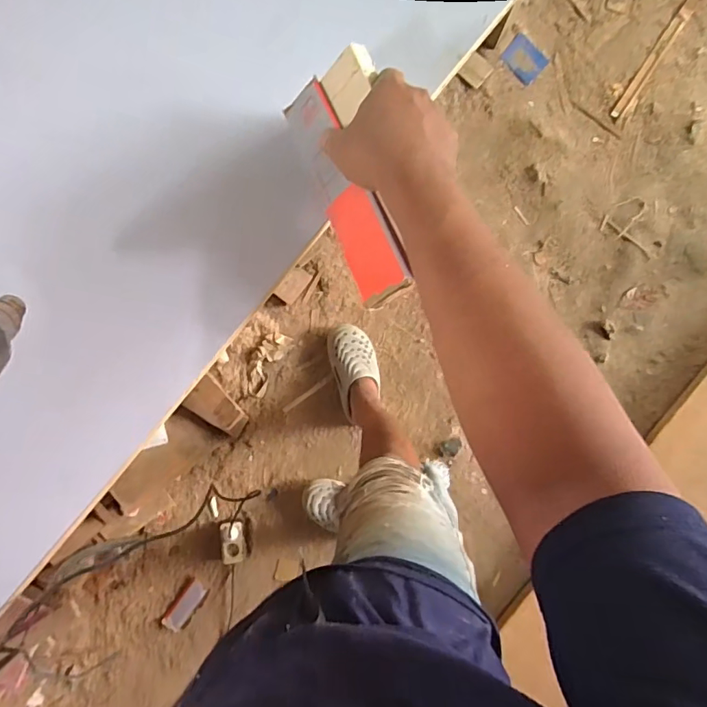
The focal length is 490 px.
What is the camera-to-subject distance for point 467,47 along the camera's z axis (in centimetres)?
51.2

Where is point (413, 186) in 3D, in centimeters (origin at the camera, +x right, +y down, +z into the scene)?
(4.2, -11.8, 34.4)

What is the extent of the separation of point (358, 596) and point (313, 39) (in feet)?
2.061

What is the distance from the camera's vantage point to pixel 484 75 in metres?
1.366

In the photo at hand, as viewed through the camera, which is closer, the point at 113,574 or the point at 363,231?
the point at 363,231

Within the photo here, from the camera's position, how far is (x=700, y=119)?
4.581 ft

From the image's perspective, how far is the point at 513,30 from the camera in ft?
4.454

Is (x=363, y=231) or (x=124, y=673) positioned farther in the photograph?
(x=124, y=673)

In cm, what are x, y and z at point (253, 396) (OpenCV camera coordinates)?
(-28.2, 12.0, 137.9)

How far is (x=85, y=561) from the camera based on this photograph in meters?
1.307

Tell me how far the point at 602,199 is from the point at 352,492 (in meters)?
1.169

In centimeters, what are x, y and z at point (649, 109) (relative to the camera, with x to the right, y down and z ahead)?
(84.8, -70.1, 139.8)

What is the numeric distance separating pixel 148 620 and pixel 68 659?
0.248 metres

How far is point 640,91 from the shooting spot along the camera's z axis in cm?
139.0

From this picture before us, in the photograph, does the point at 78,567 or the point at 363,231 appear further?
the point at 78,567

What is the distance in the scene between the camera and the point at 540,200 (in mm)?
1397

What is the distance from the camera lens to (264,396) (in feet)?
4.529

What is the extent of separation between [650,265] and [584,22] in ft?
2.354

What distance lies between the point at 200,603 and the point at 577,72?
1.848m

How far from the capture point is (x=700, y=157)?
1388mm

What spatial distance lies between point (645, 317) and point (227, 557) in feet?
4.385
